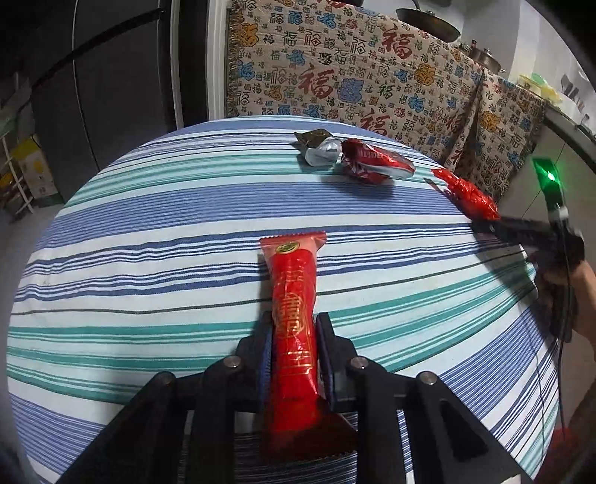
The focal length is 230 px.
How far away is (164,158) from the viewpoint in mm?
242

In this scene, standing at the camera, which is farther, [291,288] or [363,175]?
[363,175]

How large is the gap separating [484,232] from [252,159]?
32.5 cm

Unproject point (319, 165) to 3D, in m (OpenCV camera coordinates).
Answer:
(0.031, -0.107, 0.258)

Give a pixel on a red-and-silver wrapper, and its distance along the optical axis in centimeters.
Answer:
(376,161), 18.9 centimeters

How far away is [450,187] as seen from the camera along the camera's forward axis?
260 mm

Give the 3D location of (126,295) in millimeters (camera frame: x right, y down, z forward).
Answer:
(-118, 28, 128)

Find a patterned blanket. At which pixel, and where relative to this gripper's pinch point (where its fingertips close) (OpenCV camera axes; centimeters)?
(354, 75), offset (20.6, -64.5, 44.1)

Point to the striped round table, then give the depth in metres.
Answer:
[148, 242], 0.159 metres

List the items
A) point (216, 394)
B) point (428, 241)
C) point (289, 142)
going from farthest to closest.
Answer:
1. point (289, 142)
2. point (428, 241)
3. point (216, 394)

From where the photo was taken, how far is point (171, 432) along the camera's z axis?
0.164 ft

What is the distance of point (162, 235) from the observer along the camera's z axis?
0.542 feet

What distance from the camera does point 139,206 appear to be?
0.605 feet

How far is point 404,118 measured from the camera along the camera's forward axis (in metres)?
0.69

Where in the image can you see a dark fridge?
[111, 75]

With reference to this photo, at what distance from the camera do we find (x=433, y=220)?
22.6cm

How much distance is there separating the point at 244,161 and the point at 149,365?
22.8 centimetres

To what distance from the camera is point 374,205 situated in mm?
223

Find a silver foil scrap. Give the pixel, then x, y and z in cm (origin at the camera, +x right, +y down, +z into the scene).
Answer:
(322, 150), at (3.0, -11.2, 22.5)

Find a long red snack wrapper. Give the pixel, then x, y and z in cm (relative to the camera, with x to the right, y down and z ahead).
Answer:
(294, 275), at (0.0, 1.1, 12.4)

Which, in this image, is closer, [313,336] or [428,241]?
[313,336]

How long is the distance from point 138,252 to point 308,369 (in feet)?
0.50

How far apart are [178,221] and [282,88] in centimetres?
69.8
